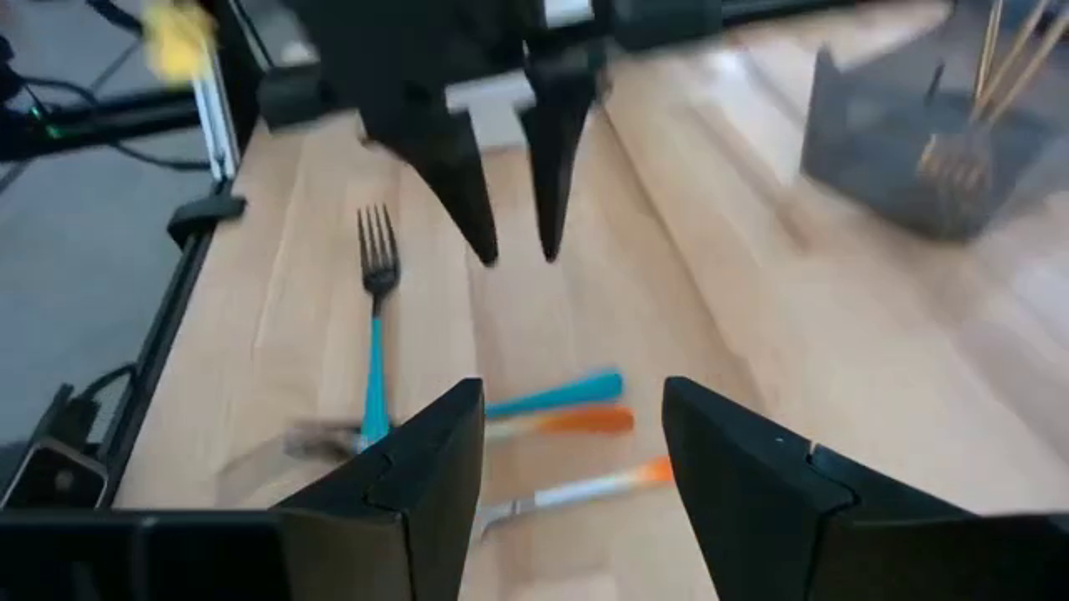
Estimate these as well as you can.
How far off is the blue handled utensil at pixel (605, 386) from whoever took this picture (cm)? About 28.4 centimeters
